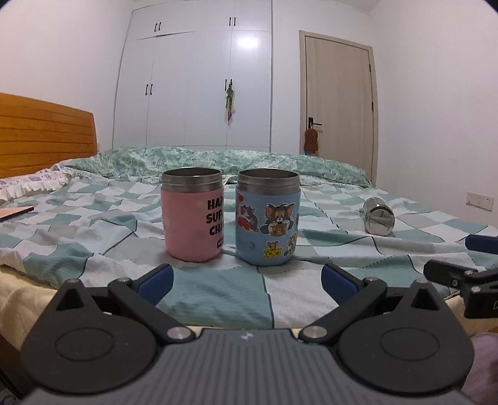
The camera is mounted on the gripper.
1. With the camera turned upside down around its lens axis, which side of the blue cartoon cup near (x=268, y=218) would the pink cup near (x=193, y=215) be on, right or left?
right
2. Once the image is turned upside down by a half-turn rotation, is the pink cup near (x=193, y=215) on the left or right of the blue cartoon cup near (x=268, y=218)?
right
